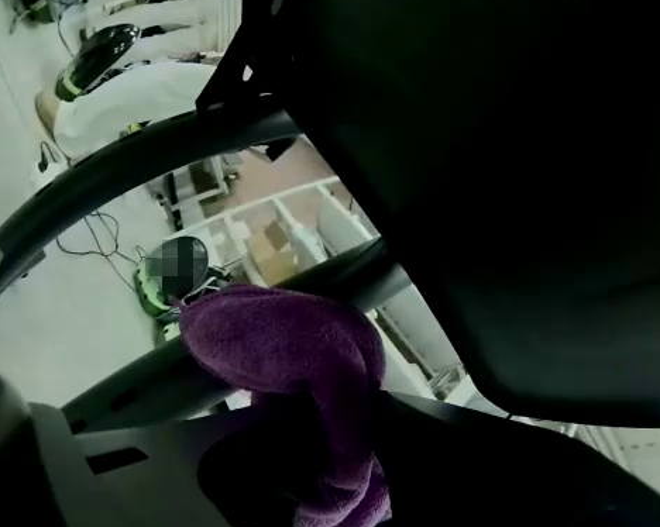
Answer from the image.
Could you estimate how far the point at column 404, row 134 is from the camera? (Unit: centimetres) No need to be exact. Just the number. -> 10
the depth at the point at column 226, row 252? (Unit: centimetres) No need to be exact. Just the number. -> 221
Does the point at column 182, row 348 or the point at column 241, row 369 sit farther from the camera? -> point at column 182, row 348
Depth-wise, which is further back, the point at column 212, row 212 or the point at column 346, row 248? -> point at column 212, row 212
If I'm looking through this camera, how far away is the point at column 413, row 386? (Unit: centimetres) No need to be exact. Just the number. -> 98
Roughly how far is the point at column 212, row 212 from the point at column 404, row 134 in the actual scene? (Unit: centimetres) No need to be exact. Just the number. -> 291
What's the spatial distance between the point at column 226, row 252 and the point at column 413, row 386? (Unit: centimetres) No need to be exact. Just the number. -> 213
